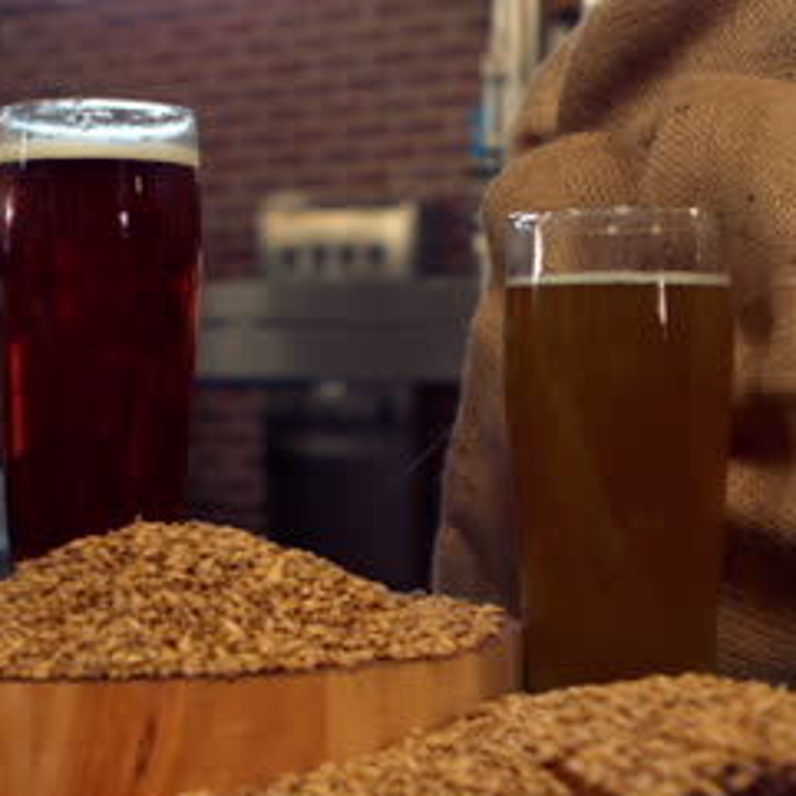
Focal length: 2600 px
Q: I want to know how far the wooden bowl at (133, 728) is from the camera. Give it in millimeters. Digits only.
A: 815
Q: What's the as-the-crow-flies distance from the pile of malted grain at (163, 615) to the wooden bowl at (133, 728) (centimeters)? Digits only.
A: 6.0
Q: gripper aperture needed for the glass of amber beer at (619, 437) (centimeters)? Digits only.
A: 7.7
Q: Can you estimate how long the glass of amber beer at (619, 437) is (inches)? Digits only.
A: 6.5
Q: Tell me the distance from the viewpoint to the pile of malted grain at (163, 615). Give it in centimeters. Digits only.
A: 86.5
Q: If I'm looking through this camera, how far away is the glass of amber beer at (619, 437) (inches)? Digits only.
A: 35.8
